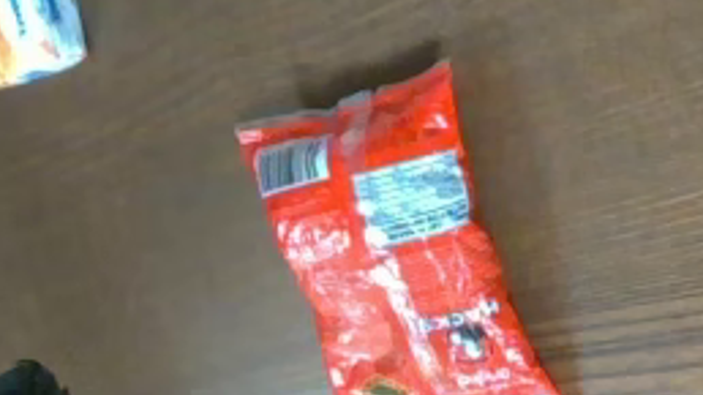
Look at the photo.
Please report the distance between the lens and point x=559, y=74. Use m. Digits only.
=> 0.335
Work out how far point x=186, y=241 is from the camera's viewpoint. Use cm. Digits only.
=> 47.9
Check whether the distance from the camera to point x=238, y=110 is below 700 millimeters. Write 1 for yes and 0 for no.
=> 1
